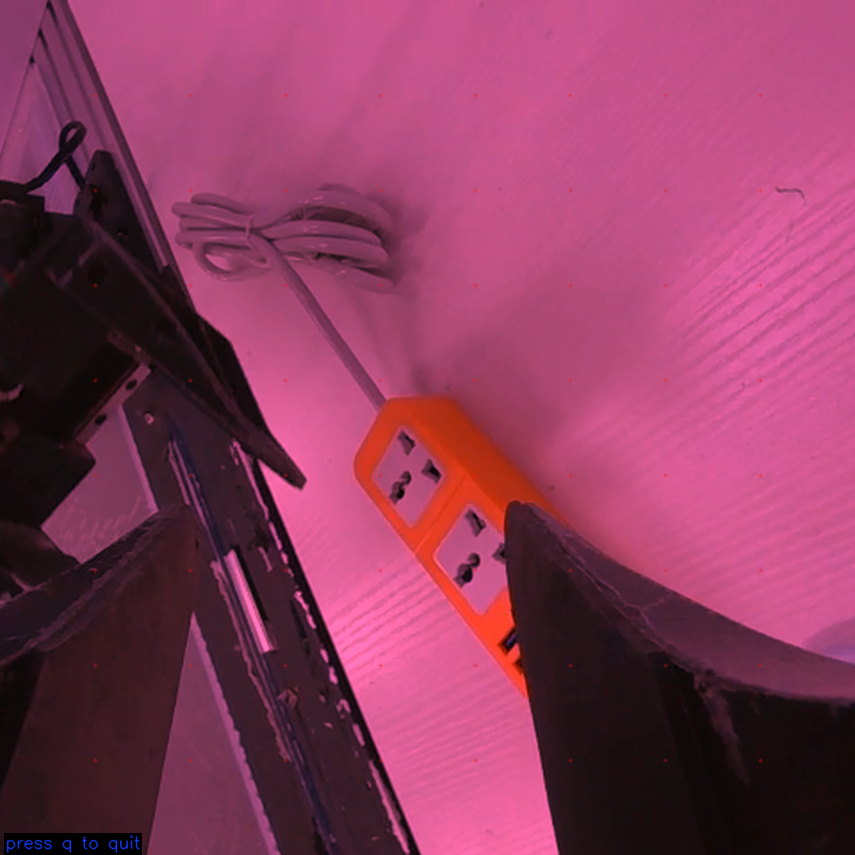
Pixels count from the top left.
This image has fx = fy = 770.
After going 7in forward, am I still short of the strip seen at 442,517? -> no
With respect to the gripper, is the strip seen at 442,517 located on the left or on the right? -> right
